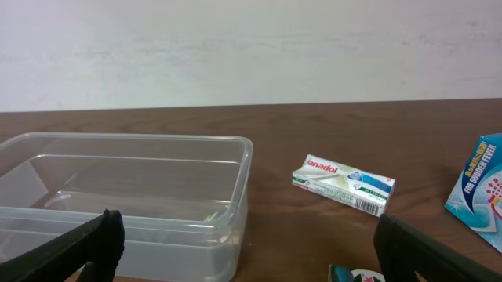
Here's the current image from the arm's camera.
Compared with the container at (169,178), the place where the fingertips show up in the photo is lower.
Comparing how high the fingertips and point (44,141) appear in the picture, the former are lower.
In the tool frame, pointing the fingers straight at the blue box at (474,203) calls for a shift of 24.4 cm right and 10.5 cm down.
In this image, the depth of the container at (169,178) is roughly 33.7 cm.
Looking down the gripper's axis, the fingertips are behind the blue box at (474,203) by 15.0 cm.
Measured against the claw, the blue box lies right.
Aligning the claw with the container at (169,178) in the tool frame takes 10.6 cm left and 11.6 cm down.
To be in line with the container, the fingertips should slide 10.6 cm left.
